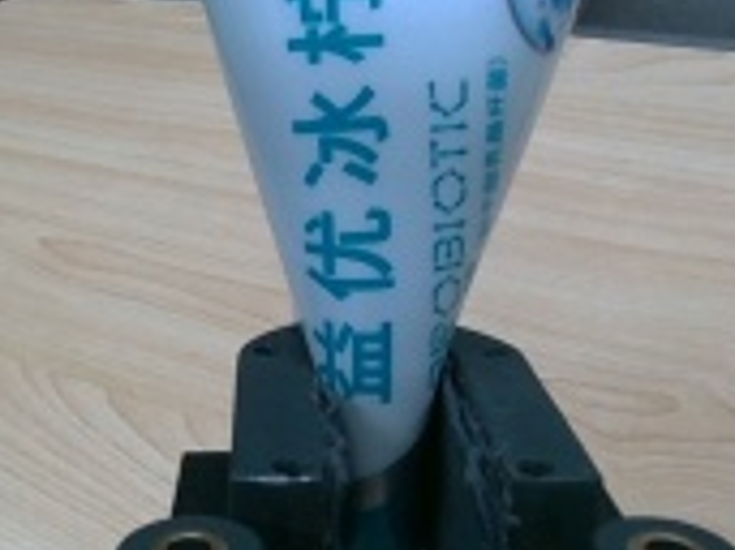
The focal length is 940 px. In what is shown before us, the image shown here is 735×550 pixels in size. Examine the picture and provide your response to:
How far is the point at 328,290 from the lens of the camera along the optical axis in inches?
3.35

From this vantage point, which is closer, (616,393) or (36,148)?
(616,393)

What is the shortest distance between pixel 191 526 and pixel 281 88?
0.04m

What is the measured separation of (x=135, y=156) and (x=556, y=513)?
0.33 metres

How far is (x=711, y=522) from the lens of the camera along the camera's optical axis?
23.3 cm

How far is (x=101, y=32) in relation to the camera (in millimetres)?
468

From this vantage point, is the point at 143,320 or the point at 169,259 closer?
the point at 143,320

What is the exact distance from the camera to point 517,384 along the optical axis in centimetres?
9.3

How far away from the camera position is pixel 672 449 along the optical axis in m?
0.25

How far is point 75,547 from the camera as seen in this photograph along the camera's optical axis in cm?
24.3

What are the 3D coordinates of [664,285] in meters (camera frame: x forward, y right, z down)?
(0.295, 0.090, 0.004)

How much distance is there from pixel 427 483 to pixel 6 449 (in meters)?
0.21

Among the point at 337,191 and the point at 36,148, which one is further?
the point at 36,148

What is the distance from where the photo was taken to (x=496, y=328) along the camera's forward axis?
28.8cm

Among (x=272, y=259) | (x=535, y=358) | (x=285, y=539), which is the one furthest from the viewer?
(x=272, y=259)

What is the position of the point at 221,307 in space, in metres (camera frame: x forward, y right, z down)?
(0.308, -0.049, 0.011)

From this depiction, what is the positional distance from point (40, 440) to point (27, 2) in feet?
1.04

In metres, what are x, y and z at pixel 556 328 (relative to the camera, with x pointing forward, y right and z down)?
(0.286, 0.056, 0.017)

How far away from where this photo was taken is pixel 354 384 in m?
0.09

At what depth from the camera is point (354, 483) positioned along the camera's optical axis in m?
0.09

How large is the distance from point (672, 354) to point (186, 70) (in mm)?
257

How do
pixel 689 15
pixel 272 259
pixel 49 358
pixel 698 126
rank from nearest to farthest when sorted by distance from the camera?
1. pixel 49 358
2. pixel 272 259
3. pixel 698 126
4. pixel 689 15
